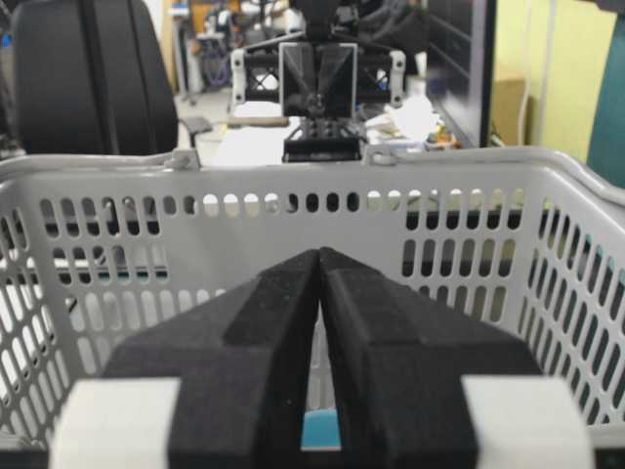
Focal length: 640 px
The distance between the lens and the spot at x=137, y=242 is 43 centimetres.
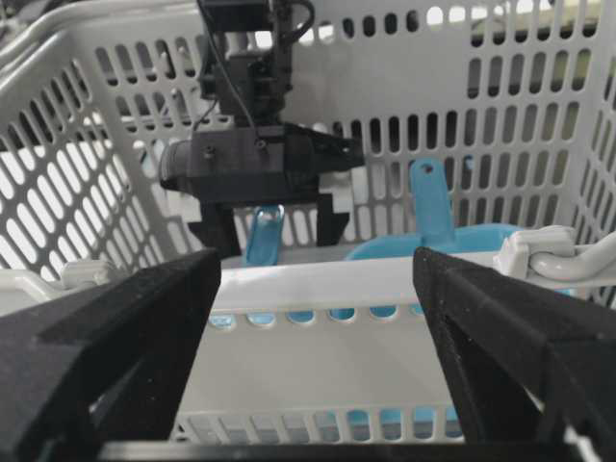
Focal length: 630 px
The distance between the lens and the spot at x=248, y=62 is 36 centimetres.
